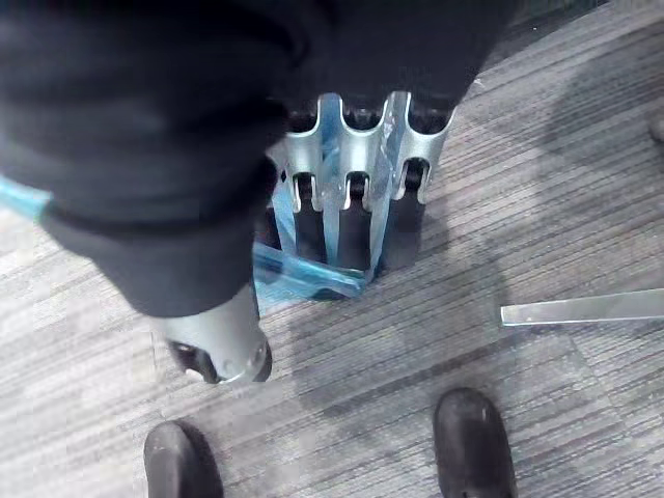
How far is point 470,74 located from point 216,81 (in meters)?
0.06

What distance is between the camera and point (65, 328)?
1.571 feet

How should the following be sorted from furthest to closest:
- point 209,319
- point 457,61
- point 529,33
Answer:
point 529,33, point 209,319, point 457,61

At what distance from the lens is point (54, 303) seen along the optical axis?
0.50 meters

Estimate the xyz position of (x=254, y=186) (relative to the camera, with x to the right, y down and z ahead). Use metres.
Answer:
(-0.016, -0.017, 0.073)

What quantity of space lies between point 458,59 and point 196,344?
0.445 feet

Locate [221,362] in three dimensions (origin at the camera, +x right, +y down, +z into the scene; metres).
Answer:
(-0.048, 0.050, 0.150)

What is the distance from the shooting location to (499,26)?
65 mm

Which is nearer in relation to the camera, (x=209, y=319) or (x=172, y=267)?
(x=172, y=267)

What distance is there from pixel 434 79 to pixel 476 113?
43.3cm

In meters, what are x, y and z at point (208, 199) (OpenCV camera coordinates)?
(-0.025, -0.013, 0.068)

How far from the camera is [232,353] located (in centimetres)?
14.8

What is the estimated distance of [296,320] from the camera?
0.40m

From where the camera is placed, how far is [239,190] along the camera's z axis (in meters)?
0.07

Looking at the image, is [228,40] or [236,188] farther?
[236,188]

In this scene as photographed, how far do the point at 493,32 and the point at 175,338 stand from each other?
14.4 cm

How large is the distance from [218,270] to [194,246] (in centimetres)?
1.3

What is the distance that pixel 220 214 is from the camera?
0.07 metres

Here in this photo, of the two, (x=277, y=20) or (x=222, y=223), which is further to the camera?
(x=222, y=223)

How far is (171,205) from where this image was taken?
6.6cm

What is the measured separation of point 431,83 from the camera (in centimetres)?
7.1

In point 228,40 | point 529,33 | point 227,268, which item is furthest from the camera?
point 529,33
